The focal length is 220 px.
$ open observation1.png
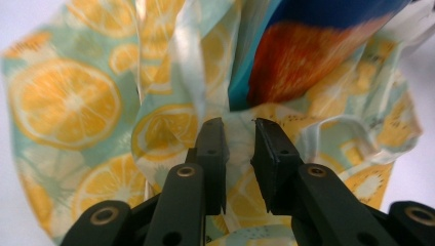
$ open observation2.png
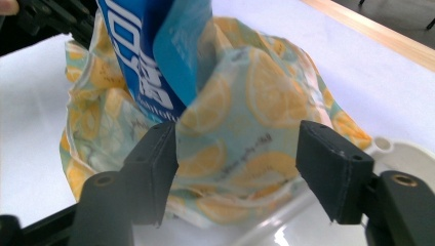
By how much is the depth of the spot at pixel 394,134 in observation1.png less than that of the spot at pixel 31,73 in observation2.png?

22.9 cm

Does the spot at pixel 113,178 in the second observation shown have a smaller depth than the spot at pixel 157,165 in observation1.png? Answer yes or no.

yes

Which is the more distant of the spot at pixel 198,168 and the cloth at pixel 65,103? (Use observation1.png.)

the cloth at pixel 65,103

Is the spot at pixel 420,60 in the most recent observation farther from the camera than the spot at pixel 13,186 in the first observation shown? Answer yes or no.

yes

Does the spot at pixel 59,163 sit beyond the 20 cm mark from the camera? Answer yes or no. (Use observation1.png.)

no

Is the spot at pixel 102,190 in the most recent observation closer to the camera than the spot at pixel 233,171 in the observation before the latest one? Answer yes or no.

yes

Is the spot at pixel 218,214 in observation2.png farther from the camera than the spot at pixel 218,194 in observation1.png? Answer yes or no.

yes

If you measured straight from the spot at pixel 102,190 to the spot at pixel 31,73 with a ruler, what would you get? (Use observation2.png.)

40.6 cm

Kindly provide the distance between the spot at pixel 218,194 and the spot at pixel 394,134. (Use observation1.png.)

11.2 cm

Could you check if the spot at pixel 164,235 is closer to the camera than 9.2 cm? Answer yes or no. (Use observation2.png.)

no

